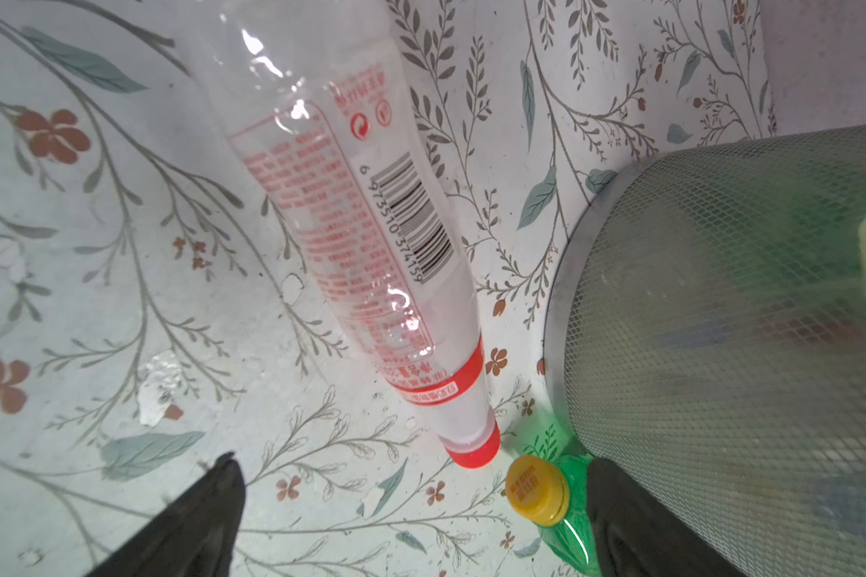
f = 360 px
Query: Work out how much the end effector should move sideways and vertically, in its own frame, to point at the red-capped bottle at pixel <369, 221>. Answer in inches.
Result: left by 0.6 / up by 2.2
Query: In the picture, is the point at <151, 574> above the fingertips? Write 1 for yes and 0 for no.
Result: 0
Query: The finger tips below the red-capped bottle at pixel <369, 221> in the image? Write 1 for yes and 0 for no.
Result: 1
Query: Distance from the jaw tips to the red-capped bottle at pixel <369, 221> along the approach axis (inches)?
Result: 1.2
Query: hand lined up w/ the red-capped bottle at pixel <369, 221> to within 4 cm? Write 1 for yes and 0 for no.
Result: 0
